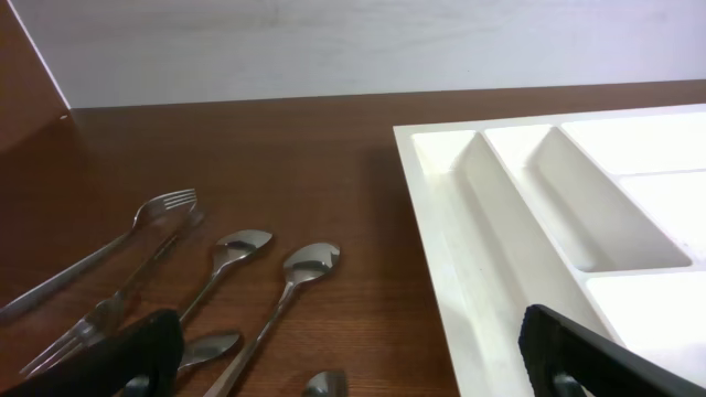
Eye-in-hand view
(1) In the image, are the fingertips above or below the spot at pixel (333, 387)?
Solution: above
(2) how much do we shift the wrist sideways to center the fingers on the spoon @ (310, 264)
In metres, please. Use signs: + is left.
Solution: +0.038
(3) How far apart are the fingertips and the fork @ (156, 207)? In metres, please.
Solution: 0.377
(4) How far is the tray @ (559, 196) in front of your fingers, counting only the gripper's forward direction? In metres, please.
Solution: 0.259
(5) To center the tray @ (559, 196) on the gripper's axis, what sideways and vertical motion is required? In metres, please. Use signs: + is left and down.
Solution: -0.210, +0.086
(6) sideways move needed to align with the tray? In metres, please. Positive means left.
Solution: -0.210
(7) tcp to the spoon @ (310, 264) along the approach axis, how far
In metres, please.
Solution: 0.188
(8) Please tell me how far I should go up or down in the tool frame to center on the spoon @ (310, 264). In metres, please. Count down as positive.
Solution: +0.118
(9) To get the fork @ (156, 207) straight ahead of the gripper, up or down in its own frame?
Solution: down
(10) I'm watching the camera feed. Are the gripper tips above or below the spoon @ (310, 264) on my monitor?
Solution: below
